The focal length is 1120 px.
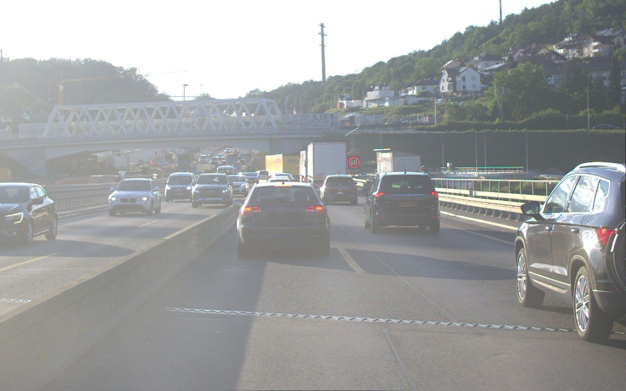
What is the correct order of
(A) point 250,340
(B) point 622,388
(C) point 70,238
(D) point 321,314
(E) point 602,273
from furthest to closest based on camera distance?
1. (C) point 70,238
2. (D) point 321,314
3. (A) point 250,340
4. (E) point 602,273
5. (B) point 622,388

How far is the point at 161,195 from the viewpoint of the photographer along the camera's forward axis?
4656 cm

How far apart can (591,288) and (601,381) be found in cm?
153

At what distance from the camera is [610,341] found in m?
9.27

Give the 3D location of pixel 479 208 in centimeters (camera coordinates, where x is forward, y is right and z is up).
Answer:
(4337, 655, -65)

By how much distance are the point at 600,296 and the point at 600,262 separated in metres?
0.29

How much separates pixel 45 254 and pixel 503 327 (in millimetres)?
13195

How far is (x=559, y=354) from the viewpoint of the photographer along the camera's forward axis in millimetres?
9493

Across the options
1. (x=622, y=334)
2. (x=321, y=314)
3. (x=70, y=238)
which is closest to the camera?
(x=622, y=334)

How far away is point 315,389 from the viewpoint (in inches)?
315

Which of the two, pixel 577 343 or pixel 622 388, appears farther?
pixel 577 343

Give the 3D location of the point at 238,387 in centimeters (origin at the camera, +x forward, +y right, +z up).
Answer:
(819, -53, -143)

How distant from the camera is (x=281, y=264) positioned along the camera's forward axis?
19.4 m

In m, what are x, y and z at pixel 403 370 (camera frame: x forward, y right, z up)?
(8.89, 0.74, -1.41)

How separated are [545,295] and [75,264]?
9.89 m

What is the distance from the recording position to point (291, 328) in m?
11.3

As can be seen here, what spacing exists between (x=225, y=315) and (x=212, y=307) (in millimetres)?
791

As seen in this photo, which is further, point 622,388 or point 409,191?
point 409,191

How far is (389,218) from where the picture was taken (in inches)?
1109

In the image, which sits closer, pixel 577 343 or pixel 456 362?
pixel 456 362

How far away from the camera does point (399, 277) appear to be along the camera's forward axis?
1656cm

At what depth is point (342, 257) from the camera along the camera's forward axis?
20.3 meters

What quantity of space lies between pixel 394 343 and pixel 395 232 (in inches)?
717
